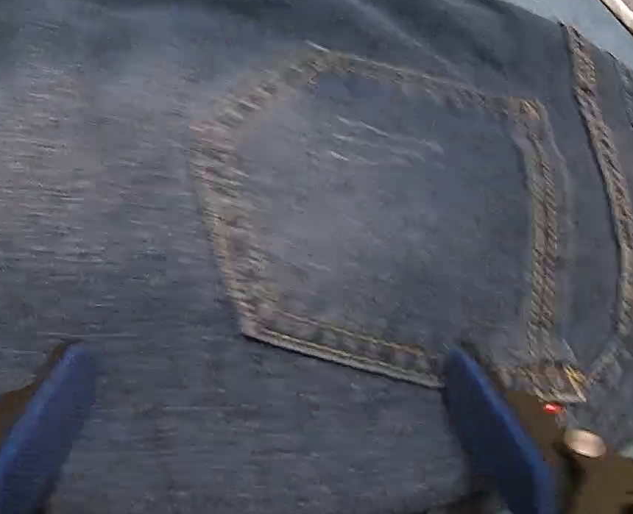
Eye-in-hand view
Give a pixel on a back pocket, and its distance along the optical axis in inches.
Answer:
x=383, y=200, 6 in
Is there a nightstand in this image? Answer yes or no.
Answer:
no
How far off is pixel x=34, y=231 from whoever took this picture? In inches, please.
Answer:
about 4 in
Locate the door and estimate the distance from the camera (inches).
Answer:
not found
